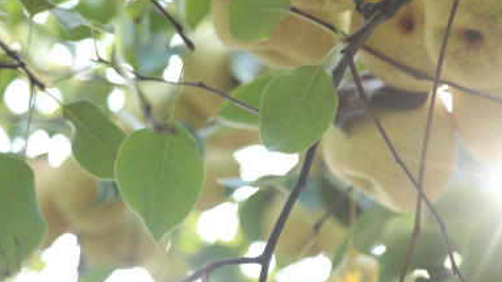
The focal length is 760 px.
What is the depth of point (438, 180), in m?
0.62
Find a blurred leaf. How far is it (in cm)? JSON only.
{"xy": [160, 177], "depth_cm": 47.7}
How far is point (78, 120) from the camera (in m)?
0.53
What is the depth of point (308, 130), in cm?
43.6
